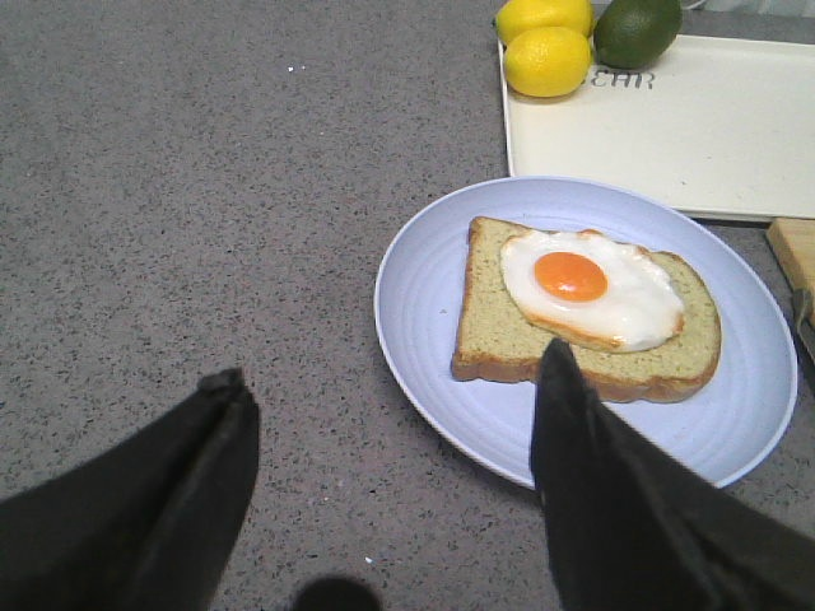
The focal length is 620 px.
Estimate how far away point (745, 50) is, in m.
0.614
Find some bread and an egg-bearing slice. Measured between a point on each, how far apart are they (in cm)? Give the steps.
Bread: pixel (499, 346), depth ~ 32.6 cm
Egg-bearing slice: pixel (595, 289), depth ~ 34.1 cm
Gap across the image ~ 6.2 cm
Depth gap = 34.1 - 32.6 = 1.5 cm
Distance = sqrt(gap across the image**2 + depth gap**2) = sqrt(6.2**2 + 1.5**2) = 6.4 cm
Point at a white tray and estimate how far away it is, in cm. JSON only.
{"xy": [708, 133], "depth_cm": 51.8}
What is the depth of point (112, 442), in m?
0.307
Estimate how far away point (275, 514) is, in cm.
28.6
